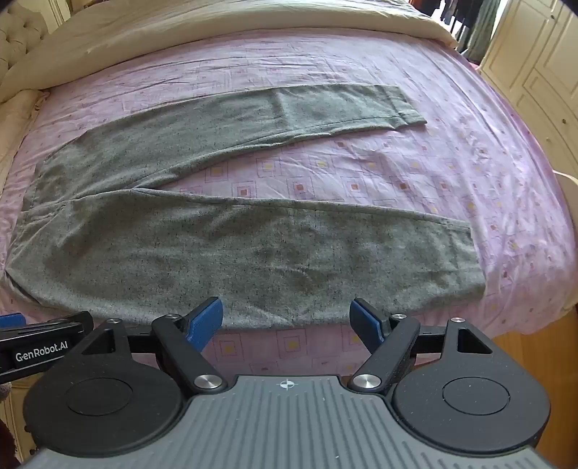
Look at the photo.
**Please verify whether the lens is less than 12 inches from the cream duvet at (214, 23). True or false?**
False.

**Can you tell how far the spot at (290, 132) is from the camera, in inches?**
Somewhere near 16.4 inches.

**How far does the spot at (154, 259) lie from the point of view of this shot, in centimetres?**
Depth: 34.4 centimetres.

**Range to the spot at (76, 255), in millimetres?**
The depth is 337 millimetres.

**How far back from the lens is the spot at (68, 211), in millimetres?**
I'd estimate 358 millimetres.

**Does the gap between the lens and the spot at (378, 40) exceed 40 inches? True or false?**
False.

